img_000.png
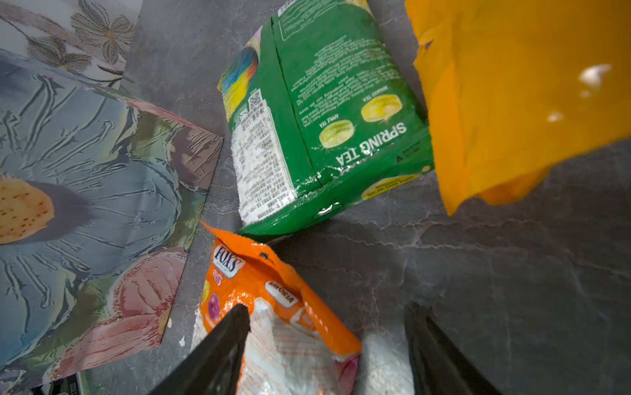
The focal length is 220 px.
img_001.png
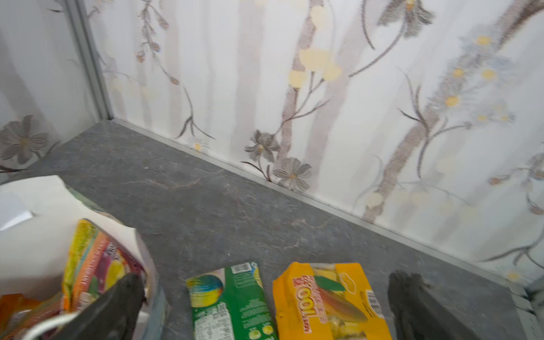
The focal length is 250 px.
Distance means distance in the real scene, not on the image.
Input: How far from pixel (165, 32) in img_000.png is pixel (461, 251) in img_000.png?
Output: ~19.3 inches
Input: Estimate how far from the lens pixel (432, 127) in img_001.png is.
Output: ~19.2 inches
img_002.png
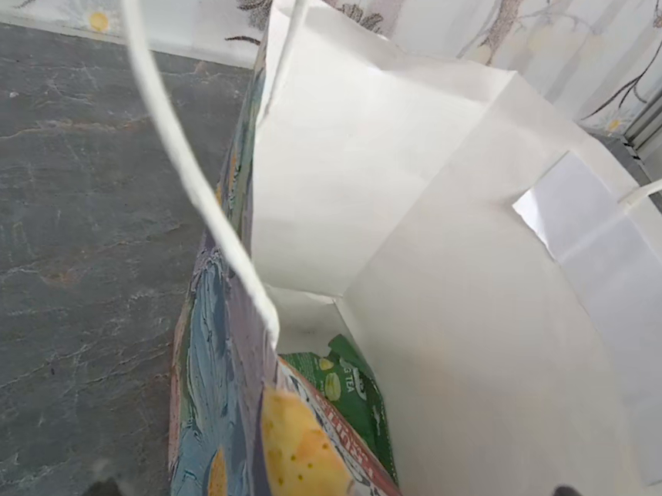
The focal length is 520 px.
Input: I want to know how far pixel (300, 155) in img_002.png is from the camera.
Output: ~9.7 inches
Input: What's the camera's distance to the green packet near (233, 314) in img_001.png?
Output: ~16.6 inches
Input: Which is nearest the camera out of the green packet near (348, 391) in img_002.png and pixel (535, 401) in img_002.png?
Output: pixel (535, 401) in img_002.png
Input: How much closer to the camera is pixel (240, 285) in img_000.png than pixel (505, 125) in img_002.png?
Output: 4.2 inches
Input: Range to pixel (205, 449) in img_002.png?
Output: ~7.7 inches
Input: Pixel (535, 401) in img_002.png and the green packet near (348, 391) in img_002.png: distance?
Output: ~5.6 inches
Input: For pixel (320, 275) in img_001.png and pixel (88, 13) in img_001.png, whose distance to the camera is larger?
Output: pixel (88, 13) in img_001.png
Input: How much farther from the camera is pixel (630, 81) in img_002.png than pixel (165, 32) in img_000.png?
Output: 18.1 inches
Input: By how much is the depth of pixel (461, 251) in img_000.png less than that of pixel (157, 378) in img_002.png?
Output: 10.5 inches
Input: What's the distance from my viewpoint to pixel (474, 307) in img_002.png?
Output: ~11.0 inches
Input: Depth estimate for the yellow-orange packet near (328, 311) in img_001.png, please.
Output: ~15.8 inches
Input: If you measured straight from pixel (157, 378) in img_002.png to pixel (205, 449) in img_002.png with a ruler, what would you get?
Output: ~7.2 inches
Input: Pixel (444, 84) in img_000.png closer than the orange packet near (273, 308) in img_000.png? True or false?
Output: true
